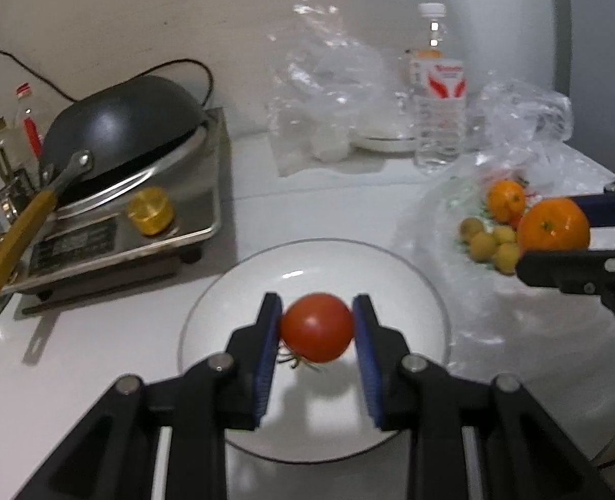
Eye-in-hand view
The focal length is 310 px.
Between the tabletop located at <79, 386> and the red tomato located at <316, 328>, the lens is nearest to the red tomato.
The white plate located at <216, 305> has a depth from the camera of twenty-three centimetres.
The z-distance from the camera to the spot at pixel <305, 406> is eighteen centimetres.
